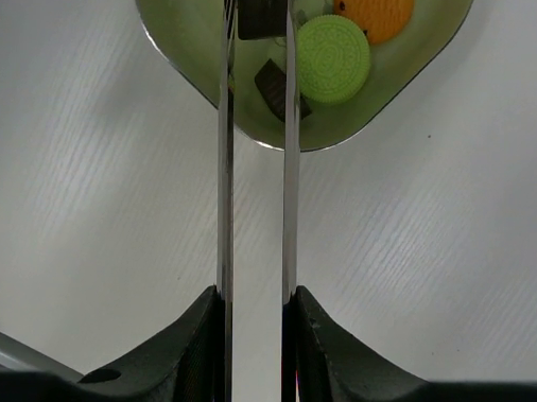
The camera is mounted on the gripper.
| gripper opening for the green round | 37 mm |
